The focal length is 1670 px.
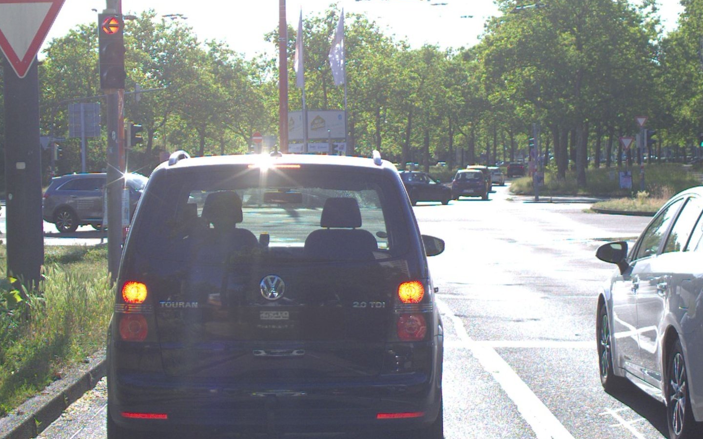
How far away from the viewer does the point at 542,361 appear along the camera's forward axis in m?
13.9

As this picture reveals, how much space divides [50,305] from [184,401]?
5.78 metres

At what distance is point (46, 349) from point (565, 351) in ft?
15.2

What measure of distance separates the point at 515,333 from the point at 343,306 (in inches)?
332

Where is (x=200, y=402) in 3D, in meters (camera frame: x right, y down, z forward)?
(-0.72, 0.86, 7.94)

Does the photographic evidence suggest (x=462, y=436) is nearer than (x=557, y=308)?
Yes

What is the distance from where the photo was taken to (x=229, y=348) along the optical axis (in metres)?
8.01

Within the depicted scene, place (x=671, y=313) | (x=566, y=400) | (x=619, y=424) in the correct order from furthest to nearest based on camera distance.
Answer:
1. (x=566, y=400)
2. (x=619, y=424)
3. (x=671, y=313)

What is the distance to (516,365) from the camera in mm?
13475

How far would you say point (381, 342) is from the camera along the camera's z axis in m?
8.02

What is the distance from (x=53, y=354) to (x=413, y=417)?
4.73 meters

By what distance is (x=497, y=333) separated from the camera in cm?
1621

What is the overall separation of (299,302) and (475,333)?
328 inches

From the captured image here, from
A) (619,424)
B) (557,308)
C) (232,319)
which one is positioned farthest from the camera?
(557,308)

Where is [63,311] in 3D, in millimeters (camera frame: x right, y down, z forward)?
(-2344, 742, 13562)

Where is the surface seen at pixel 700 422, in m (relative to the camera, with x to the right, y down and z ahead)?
(1.83, 1.05, 8.78)

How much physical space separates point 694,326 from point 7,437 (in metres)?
3.70

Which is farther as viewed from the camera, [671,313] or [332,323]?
[671,313]

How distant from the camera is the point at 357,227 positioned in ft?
26.5

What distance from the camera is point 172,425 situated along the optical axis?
26.2 ft

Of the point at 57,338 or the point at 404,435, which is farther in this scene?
the point at 57,338

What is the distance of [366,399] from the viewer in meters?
8.00

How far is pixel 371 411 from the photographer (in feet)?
25.8
